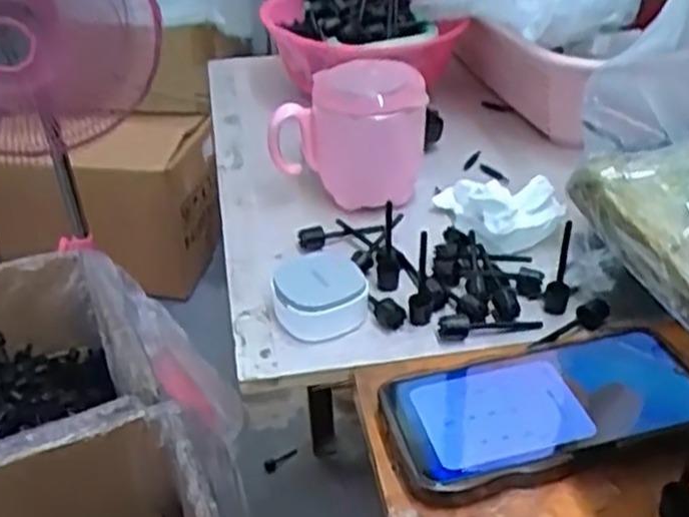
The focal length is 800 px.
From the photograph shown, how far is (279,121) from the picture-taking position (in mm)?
559

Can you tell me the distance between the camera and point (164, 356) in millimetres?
1121

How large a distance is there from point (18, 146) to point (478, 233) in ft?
2.361

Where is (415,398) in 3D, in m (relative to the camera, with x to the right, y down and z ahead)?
(0.037, 0.072, 0.414)

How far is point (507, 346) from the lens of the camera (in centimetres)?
45.8

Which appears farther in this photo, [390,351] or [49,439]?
[49,439]

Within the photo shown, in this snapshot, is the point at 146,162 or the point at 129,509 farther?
the point at 146,162

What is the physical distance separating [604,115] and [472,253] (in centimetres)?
12.0

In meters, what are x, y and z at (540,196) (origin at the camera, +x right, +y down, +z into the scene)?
(0.136, -0.043, 0.553)

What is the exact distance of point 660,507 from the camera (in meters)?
0.365

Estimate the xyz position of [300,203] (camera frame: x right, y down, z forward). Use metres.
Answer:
(-0.033, -0.041, 0.610)

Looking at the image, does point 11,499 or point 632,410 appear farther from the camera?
point 11,499

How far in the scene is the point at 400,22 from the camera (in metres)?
0.708

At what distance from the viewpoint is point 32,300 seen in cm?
105.5

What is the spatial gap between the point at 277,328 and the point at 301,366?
0.105 feet

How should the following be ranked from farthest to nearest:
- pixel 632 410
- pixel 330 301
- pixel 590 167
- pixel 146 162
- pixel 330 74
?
pixel 146 162 > pixel 330 74 > pixel 330 301 > pixel 632 410 > pixel 590 167

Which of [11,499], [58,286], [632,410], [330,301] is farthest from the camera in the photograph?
[58,286]

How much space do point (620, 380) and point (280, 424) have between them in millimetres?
1013

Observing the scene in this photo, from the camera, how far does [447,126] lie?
2.166 feet

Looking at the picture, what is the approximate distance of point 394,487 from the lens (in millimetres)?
388

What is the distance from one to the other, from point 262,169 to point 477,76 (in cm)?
26.9

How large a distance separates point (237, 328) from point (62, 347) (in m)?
0.695

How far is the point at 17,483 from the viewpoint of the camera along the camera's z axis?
759 millimetres
